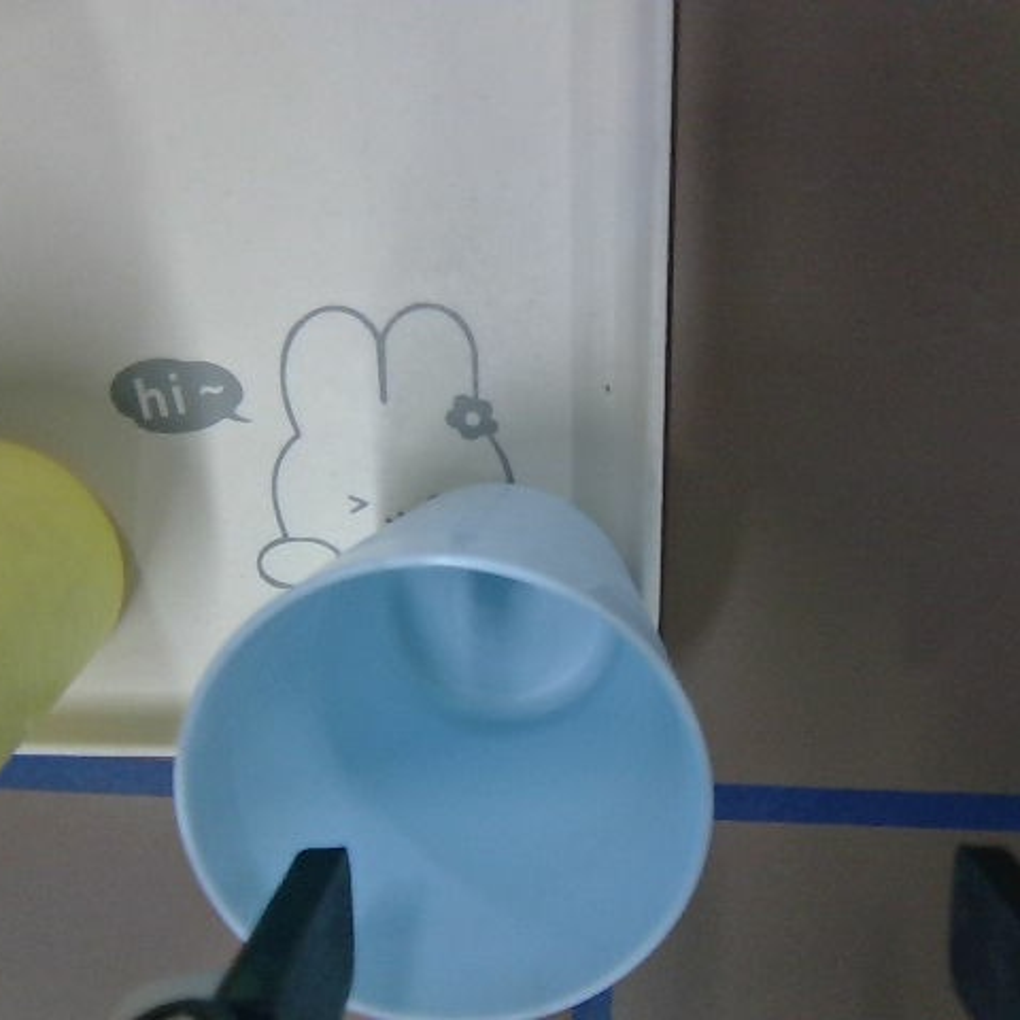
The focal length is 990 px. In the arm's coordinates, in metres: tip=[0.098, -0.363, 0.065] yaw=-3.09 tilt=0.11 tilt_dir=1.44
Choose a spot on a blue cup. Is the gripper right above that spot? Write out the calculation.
Blue cup: pixel (460, 710)
Going straight down, the gripper lands at: (661, 867)
Offset right in the picture: about -0.042 m
Offset up in the picture: about 0.002 m
Picture right, in the arm's axes = (cos(yaw), sin(yaw)) = (cos(-3.09), sin(-3.09)) = (-0.999, -0.052)
Picture up, in the arm's axes = (-sin(yaw), cos(yaw)) = (0.052, -0.999)
Move = offset right * picture right + offset up * picture up = -0.042 * (-0.999, -0.052) + 0.002 * (0.052, -0.999) = (0.042, 0.000) m
Goal = tip + move = (0.098, -0.363) + (0.042, 0.000) = (0.140, -0.363) m
Distance to move = sqrt(0.042^2 + 0.000^2) = 0.042 m
Lined up (within 0.02 m)? 0.042 >= 0.02, so no
